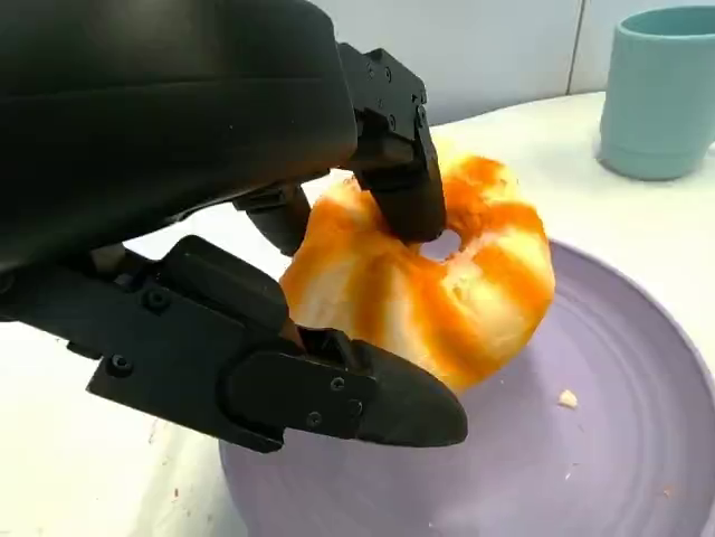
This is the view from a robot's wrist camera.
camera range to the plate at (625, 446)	16.5 cm
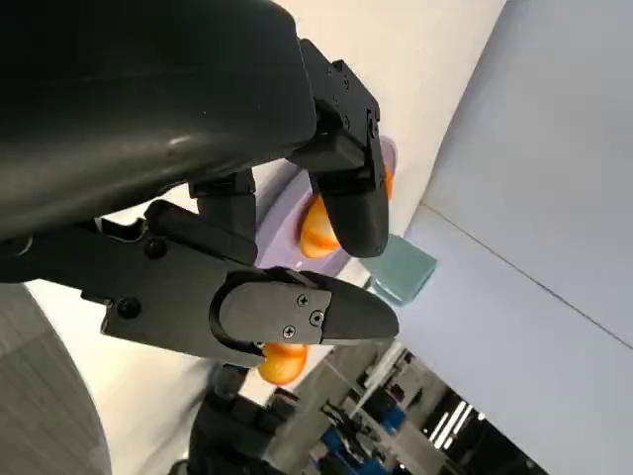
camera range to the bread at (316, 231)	33.0 cm
